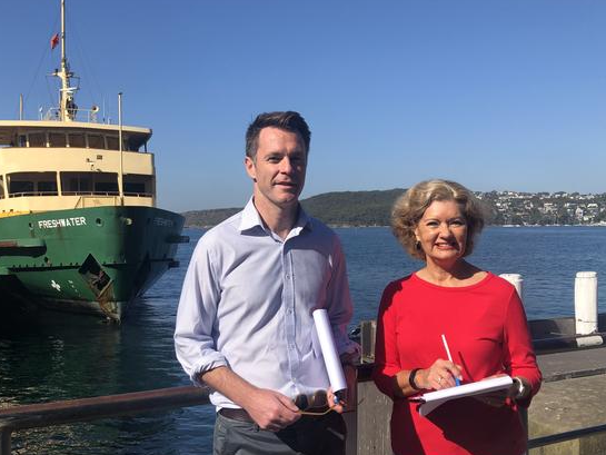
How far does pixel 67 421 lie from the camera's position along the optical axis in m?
1.72

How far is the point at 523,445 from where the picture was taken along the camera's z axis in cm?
201

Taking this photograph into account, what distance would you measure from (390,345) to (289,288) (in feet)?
1.33

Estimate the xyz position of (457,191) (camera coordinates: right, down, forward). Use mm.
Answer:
(494, -113, 2110)

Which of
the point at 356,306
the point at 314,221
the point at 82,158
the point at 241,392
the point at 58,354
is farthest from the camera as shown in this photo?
the point at 356,306

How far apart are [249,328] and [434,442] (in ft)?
2.17

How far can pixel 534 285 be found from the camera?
3621cm

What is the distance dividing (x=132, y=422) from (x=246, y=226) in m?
9.72

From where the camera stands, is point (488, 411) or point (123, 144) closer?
point (488, 411)

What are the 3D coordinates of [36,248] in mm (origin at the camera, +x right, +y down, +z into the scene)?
(-7641, 604, 18506)

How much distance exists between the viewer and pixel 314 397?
1.80 metres

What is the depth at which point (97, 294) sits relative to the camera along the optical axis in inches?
746

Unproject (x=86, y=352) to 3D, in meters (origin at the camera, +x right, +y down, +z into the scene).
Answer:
(-5.50, 3.16, 16.39)

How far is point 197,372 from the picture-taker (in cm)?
178

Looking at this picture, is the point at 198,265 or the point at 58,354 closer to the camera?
the point at 198,265

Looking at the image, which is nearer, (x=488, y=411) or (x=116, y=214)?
(x=488, y=411)

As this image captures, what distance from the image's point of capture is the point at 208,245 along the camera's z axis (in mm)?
1876

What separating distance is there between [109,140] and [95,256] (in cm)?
620

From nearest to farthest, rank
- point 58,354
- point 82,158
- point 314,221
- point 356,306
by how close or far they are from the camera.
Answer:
point 314,221, point 58,354, point 82,158, point 356,306

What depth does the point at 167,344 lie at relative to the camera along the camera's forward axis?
1802cm

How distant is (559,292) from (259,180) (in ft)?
111

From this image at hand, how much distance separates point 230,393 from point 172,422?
952cm

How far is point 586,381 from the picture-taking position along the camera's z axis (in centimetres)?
499
